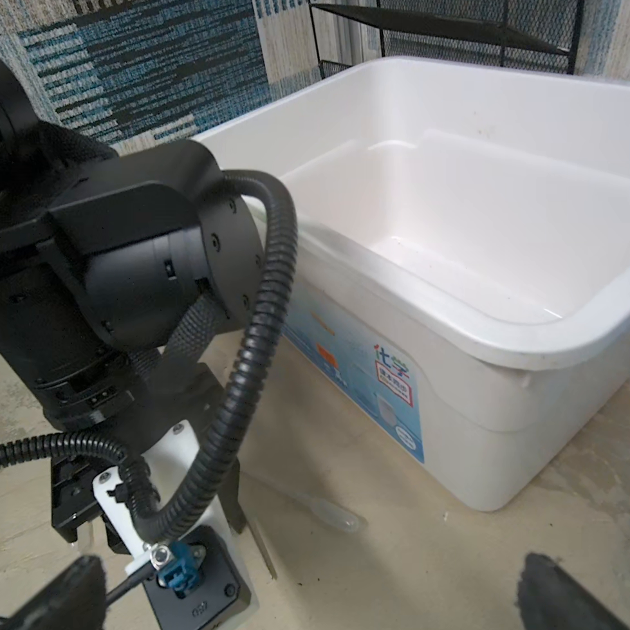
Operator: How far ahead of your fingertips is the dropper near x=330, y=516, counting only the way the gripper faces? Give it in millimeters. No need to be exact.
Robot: 152
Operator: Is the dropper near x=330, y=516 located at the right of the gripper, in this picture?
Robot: yes
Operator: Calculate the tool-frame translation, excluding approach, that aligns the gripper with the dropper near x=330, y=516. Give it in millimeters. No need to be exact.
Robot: right 14, down 147
